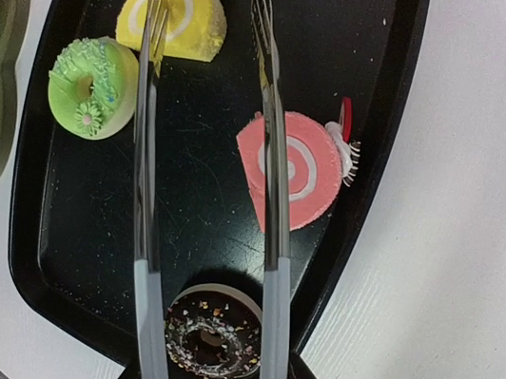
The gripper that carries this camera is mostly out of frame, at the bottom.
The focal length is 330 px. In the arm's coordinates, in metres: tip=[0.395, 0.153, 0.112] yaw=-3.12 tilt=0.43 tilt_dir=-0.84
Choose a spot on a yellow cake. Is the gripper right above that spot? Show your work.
Yellow cake: pixel (197, 28)
Where the gripper would land: (267, 261)
Offset right in the picture: about -0.030 m
Offset up in the picture: about 0.134 m
Picture right, in the arm's axes = (cos(yaw), sin(yaw)) = (cos(-3.12), sin(-3.12)) = (-1.000, -0.022)
Picture up, in the arm's axes = (-sin(yaw), cos(yaw)) = (0.022, -1.000)
Move = offset right * picture right + offset up * picture up = -0.030 * (-1.000, -0.022) + 0.134 * (0.022, -1.000) = (0.033, -0.133) m
Target = tip + move = (0.395, 0.153) + (0.033, -0.133) = (0.428, 0.020) m
Length of the move = sqrt(0.033^2 + (-0.133)^2) = 0.137 m
Lined up (within 0.02 m)? 0.137 >= 0.02, so no
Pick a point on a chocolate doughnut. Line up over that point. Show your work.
Chocolate doughnut: pixel (213, 321)
Where the gripper would land: (267, 261)
Offset right in the picture: about -0.027 m
Offset up in the picture: about -0.030 m
Picture right, in the arm's axes = (cos(yaw), sin(yaw)) = (cos(-3.12), sin(-3.12)) = (-1.000, -0.022)
Picture up, in the arm's axes = (-sin(yaw), cos(yaw)) = (0.022, -1.000)
Move = offset right * picture right + offset up * picture up = -0.027 * (-1.000, -0.022) + (-0.030) * (0.022, -1.000) = (0.026, 0.031) m
Target = tip + move = (0.395, 0.153) + (0.026, 0.031) = (0.421, 0.184) m
Length of the move = sqrt(0.026^2 + 0.031^2) = 0.040 m
Lined up to begin with (within 0.02 m)? 0.040 >= 0.02, so no
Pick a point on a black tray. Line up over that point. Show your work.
Black tray: pixel (349, 30)
Where the gripper would land: (267, 261)
Offset right in the picture: about 0.052 m
Offset up in the picture: about 0.140 m
Picture right, in the arm's axes = (cos(yaw), sin(yaw)) = (cos(-3.12), sin(-3.12)) = (-1.000, -0.022)
Picture up, in the arm's axes = (-sin(yaw), cos(yaw)) = (0.022, -1.000)
Move = offset right * picture right + offset up * picture up = 0.052 * (-1.000, -0.022) + 0.140 * (0.022, -1.000) = (-0.049, -0.141) m
Target = tip + move = (0.395, 0.153) + (-0.049, -0.141) = (0.346, 0.012) m
Length of the move = sqrt((-0.049)^2 + (-0.141)^2) = 0.149 m
Lined up to begin with (within 0.02 m)? 0.149 >= 0.02, so no
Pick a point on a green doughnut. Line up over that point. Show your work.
Green doughnut: pixel (95, 71)
Where the gripper would land: (267, 261)
Offset right in the picture: about -0.097 m
Offset up in the picture: about 0.120 m
Picture right, in the arm's axes = (cos(yaw), sin(yaw)) = (cos(-3.12), sin(-3.12)) = (-1.000, -0.022)
Picture up, in the arm's axes = (-sin(yaw), cos(yaw)) = (0.022, -1.000)
Move = offset right * picture right + offset up * picture up = -0.097 * (-1.000, -0.022) + 0.120 * (0.022, -1.000) = (0.100, -0.118) m
Target = tip + move = (0.395, 0.153) + (0.100, -0.118) = (0.495, 0.035) m
Length of the move = sqrt(0.100^2 + (-0.118)^2) = 0.155 m
Lined up to begin with (within 0.02 m)? 0.155 >= 0.02, so no
